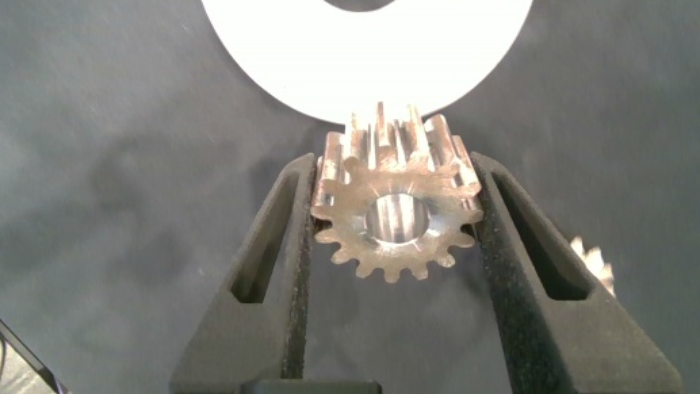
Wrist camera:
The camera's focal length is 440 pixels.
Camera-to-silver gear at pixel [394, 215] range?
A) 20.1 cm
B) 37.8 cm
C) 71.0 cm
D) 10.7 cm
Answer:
D
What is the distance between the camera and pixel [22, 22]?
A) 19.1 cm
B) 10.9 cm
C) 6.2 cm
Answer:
A
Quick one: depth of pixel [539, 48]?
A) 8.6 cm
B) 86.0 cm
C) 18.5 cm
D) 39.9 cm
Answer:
C
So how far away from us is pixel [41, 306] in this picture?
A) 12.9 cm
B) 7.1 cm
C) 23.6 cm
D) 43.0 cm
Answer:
C
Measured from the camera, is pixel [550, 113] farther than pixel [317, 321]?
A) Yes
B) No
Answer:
B
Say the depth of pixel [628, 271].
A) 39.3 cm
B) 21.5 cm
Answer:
B
